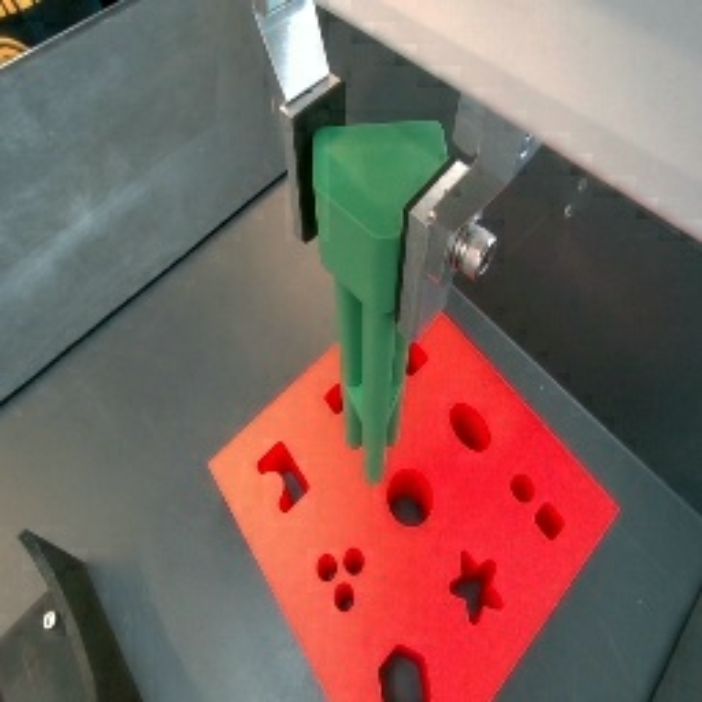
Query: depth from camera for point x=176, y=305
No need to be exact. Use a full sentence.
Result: Point x=176, y=305 appears at a camera distance of 48 centimetres.
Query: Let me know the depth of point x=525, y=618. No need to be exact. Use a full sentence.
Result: Point x=525, y=618 has a depth from the camera of 29 centimetres.
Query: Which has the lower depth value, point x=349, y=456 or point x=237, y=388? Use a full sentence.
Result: In this photo, of point x=349, y=456 and point x=237, y=388, the one closer to the camera is point x=349, y=456.
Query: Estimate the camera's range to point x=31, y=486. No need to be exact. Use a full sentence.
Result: Point x=31, y=486 has a depth from the camera of 40 centimetres.
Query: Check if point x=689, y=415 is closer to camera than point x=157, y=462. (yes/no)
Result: yes
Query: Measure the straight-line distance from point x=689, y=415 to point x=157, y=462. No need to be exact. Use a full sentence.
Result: Going straight from point x=689, y=415 to point x=157, y=462 covers 45 centimetres.
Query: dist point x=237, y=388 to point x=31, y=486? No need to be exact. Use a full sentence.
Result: The vector from point x=237, y=388 to point x=31, y=486 has a length of 20 centimetres.
